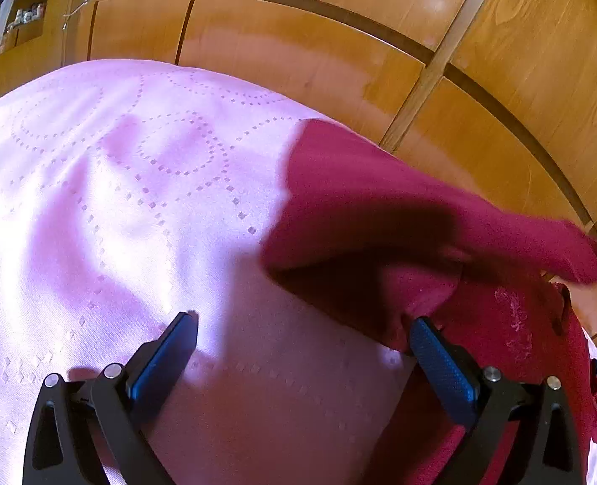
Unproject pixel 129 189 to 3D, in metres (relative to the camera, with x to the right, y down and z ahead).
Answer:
(-0.094, -0.030, 0.121)

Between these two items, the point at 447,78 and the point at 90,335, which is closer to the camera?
the point at 90,335

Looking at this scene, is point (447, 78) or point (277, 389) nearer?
point (277, 389)

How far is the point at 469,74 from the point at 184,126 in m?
0.31

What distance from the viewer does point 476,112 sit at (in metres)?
0.23

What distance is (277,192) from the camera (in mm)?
164

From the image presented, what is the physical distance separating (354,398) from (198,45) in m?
0.47

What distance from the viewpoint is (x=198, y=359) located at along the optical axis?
0.09 meters

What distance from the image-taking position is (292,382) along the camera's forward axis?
0.331 ft

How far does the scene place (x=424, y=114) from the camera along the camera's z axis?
265 millimetres

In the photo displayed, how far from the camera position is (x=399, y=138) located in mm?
300

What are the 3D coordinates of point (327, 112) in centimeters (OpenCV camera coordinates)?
(3.9, -17.3, 31.5)

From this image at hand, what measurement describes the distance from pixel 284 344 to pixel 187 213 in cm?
8.3

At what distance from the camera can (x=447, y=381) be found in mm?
71

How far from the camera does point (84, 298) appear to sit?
84 millimetres

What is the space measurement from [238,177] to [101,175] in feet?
0.29

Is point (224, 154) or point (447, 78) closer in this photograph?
point (224, 154)

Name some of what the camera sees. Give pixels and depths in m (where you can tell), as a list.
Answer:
- dark red garment (387,201)
- pink patterned bedspread (92,201): 0.109 m
